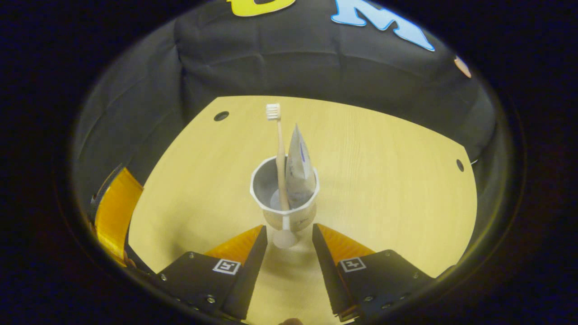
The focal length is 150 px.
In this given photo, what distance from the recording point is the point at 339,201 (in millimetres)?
273

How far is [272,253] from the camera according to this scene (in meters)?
0.223

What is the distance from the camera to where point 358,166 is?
314mm

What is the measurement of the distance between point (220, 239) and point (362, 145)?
42.9 centimetres

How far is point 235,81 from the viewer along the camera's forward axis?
19.57 inches

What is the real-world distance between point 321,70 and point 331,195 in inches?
18.78

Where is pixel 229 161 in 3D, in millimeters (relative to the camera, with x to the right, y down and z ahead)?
(-154, -13, 348)

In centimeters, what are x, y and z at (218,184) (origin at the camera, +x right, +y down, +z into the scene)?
(-16.7, 4.8, 31.2)

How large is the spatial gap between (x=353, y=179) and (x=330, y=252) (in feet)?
0.781

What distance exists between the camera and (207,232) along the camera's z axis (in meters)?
0.249

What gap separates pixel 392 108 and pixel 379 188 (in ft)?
1.280

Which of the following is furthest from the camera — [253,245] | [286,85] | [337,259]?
[286,85]

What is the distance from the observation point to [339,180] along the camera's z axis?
0.982 ft

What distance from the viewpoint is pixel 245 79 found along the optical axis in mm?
495

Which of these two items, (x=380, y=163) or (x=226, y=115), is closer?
(x=380, y=163)

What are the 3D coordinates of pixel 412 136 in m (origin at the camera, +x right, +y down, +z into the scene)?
(0.422, -0.115, 0.355)

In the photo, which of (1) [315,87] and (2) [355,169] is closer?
(2) [355,169]

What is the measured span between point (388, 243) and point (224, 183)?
395 millimetres

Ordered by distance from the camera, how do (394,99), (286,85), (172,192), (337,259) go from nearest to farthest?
(337,259)
(172,192)
(394,99)
(286,85)

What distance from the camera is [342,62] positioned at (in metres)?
0.345

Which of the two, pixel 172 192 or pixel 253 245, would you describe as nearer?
pixel 253 245

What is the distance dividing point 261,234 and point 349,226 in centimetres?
19.1

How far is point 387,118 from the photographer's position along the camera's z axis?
406 mm
